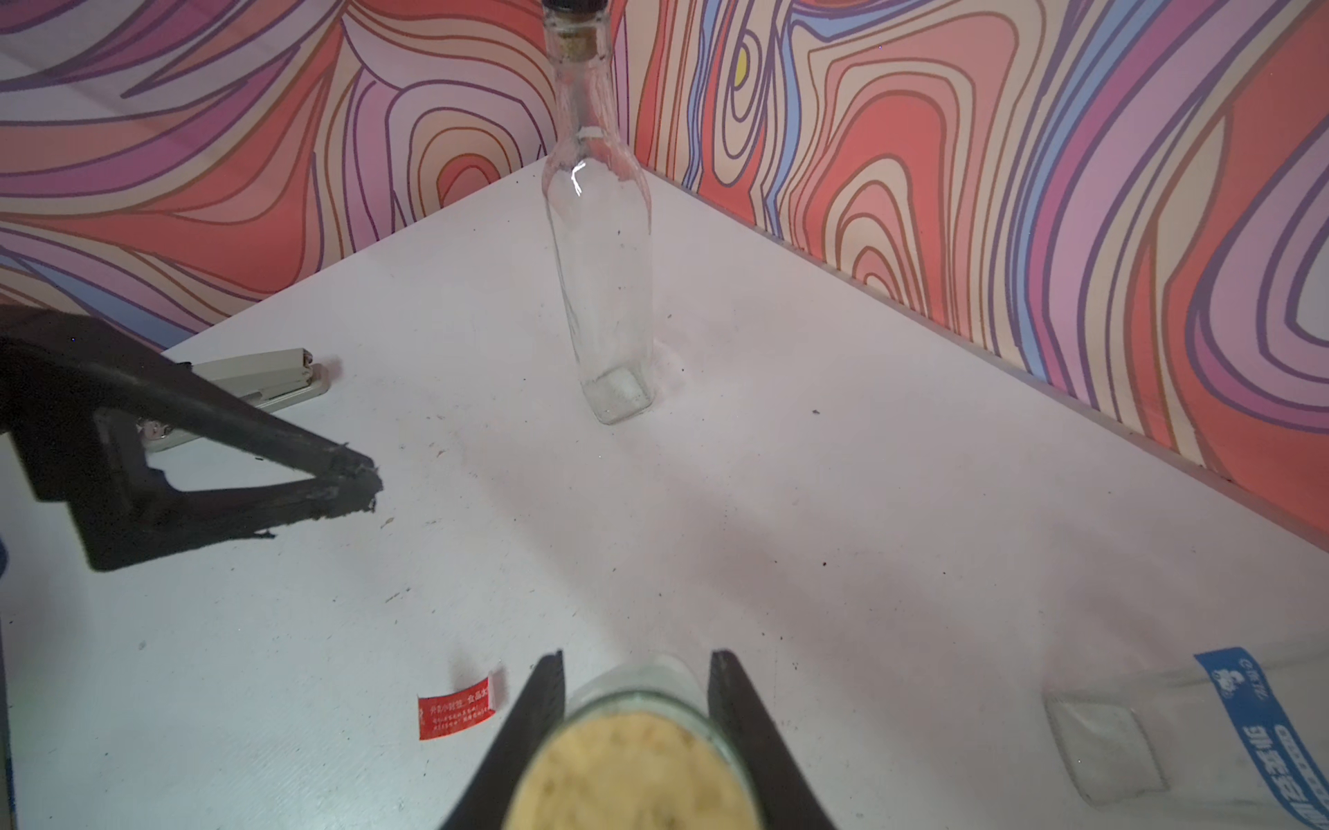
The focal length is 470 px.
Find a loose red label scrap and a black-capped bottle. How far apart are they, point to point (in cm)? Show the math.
Loose red label scrap: at (456, 707), depth ≈ 28.8 cm
Black-capped bottle: at (599, 288), depth ≈ 29.7 cm
Gap across the image ≈ 25.9 cm
Depth gap = 29.7 − 28.8 = 0.9 cm
Distance = √(gap across the image² + depth gap²) = √(25.9² + 0.9²) = 25.9 cm
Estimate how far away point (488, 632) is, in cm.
31.4
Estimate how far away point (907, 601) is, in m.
0.316
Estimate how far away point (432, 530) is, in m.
0.356
